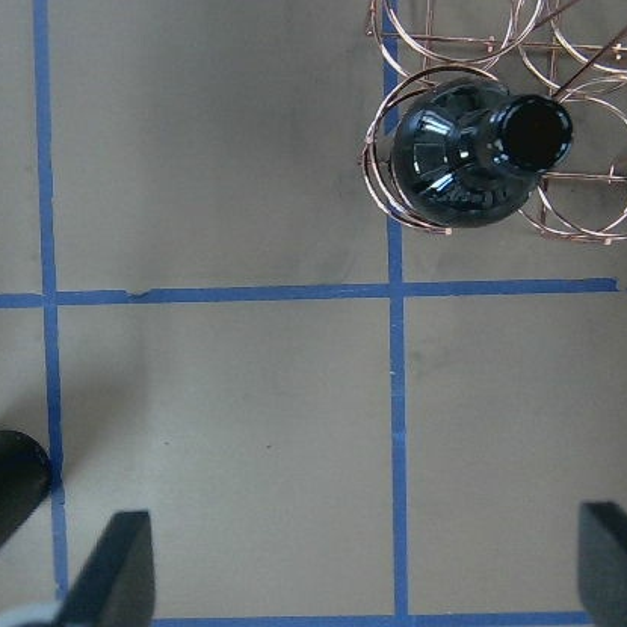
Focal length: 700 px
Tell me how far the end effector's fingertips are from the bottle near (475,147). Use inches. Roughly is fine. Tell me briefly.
About 6 inches.

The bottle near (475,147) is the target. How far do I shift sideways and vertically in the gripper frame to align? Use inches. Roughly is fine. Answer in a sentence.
Go 2 inches to the right and 4 inches up.

